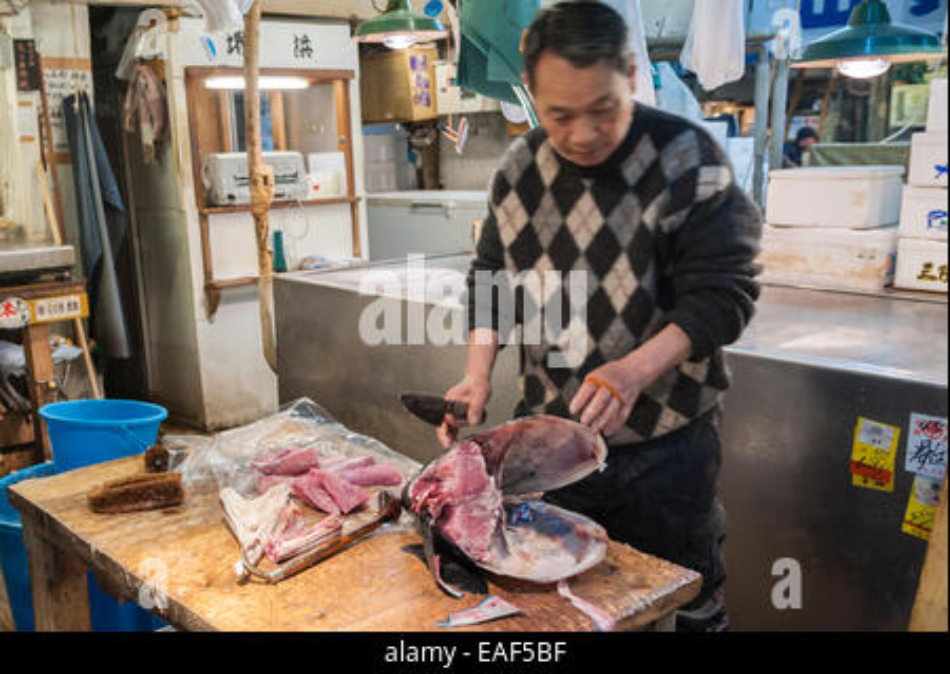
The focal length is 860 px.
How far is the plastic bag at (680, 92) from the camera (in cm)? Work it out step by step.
Endpoints: (654, 64), (699, 122)
Physical span ≈ 28.9 cm
Apparent span = √((699 - 654)² + (122 - 64)²) = 73 px
Distance from the camera = focal length · physical span / apparent span = 860 · 28.9 / 73 = 340.5 cm
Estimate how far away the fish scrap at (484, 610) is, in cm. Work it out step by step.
Endpoints: (438, 625), (516, 606)
Physical span ≈ 15.6 cm
Apparent span = √((516 - 438)² + (625 - 606)²) = 80 px
Distance from the camera = focal length · physical span / apparent span = 860 · 15.6 / 80 = 167.7 cm
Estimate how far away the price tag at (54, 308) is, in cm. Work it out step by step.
Endpoints: (29, 312), (88, 304)
Physical span ≈ 33.4 cm
Apparent span = √((88 - 29)² + (312 - 304)²) = 60 px
Distance from the camera = focal length · physical span / apparent span = 860 · 33.4 / 60 = 478.7 cm
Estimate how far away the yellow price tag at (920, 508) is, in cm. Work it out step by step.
Endpoints: (930, 476), (914, 537)
Physical span ≈ 17.1 cm
Apparent span = √((930 - 914)² + (537 - 476)²) = 63 px
Distance from the camera = focal length · physical span / apparent span = 860 · 17.1 / 63 = 233.4 cm
